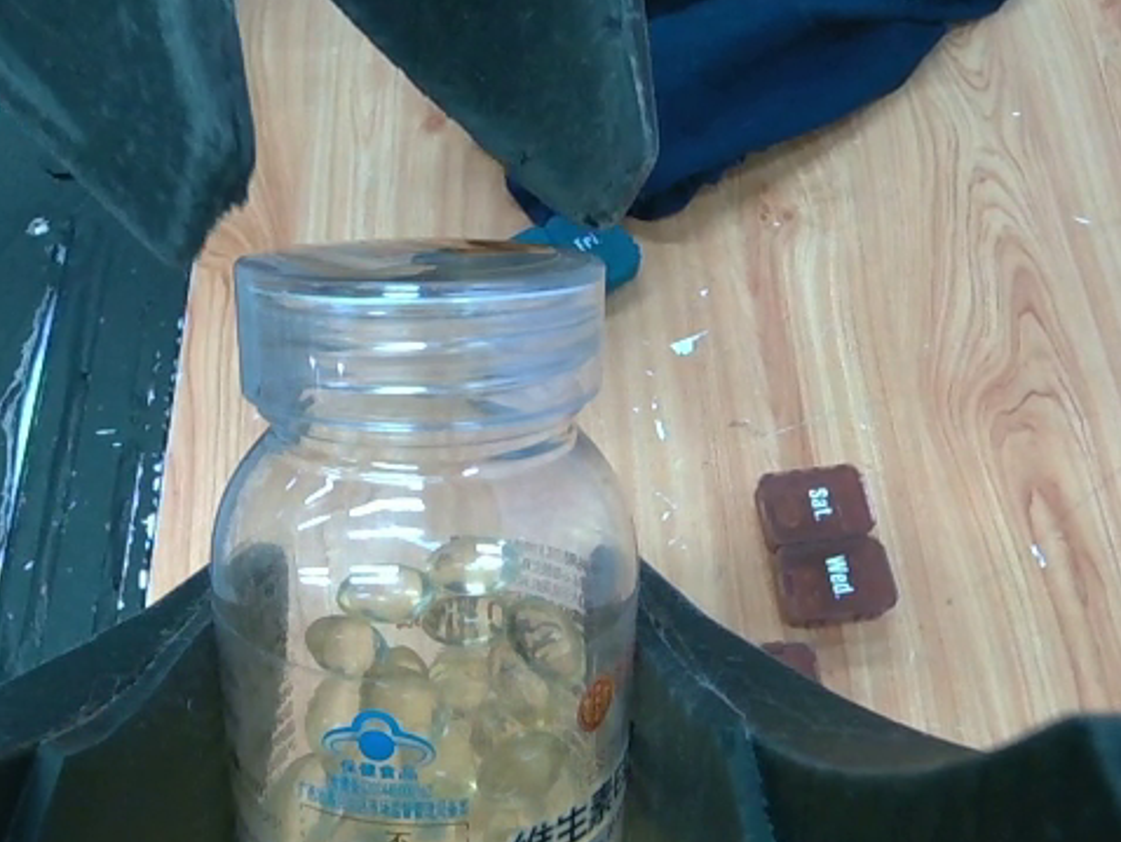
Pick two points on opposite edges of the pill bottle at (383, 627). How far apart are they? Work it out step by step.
Physical span ≈ 4.4 cm
Opposite edges: (219, 627), (632, 627)
Span in the image = 632 − 219 = 413 px
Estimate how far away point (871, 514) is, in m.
0.36
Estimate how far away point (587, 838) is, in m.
0.10
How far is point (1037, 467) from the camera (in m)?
0.36
